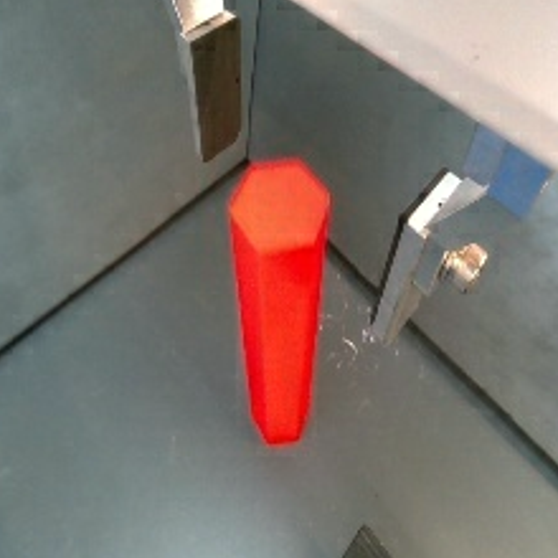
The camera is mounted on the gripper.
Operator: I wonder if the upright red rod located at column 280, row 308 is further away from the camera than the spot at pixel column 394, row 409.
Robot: Nope
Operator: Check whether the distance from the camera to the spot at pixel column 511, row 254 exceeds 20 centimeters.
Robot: Yep
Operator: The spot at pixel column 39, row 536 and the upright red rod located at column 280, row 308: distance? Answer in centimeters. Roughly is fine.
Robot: Roughly 20 centimeters
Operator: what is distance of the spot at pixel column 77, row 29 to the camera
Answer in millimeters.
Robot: Roughly 316 millimeters
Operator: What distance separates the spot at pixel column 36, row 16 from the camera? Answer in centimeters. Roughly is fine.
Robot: Roughly 30 centimeters
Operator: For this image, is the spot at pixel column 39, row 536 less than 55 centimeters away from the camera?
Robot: Yep
